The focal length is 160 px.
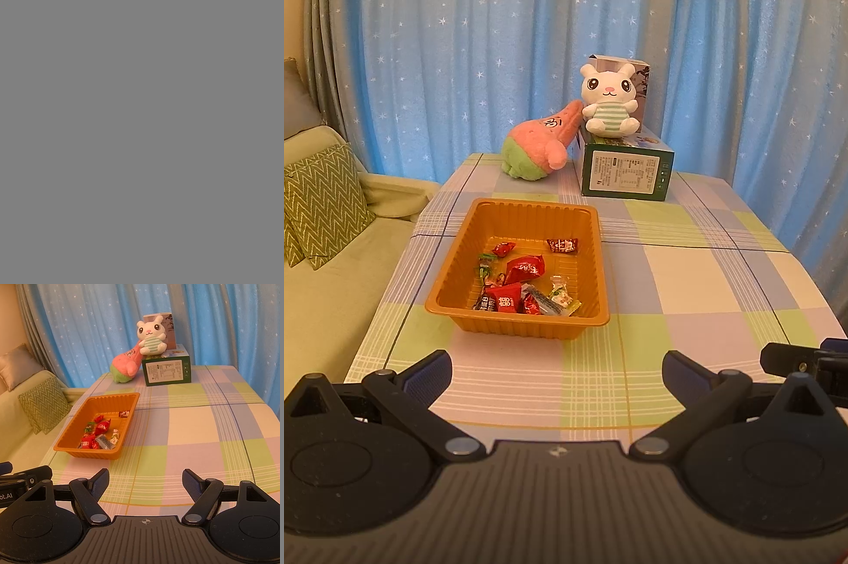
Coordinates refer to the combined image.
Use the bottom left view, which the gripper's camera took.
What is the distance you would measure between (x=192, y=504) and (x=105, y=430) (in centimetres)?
34.2

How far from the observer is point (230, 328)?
64.8 cm

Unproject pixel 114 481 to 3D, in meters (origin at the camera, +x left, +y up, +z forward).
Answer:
(0.064, -0.142, 0.384)

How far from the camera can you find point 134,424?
1.776ft

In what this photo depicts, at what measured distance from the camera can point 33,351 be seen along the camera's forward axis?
133.6cm

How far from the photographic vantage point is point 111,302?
32.24 inches

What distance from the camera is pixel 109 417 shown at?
59.7 cm

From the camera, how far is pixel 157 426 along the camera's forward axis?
0.51 meters

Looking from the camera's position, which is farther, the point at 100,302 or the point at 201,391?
the point at 100,302

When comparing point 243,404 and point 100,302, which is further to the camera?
point 100,302

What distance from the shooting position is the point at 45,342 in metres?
1.23

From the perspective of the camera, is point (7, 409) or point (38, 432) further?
point (38, 432)

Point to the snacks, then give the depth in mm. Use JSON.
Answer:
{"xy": [102, 426], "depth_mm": 506}

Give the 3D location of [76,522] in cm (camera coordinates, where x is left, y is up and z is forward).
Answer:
(2.5, -3.8, 5.1)

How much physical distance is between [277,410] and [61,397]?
1782 millimetres

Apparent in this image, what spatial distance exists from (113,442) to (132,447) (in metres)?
0.06

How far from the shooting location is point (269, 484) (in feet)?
0.88

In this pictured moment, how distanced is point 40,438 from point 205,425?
127.3cm
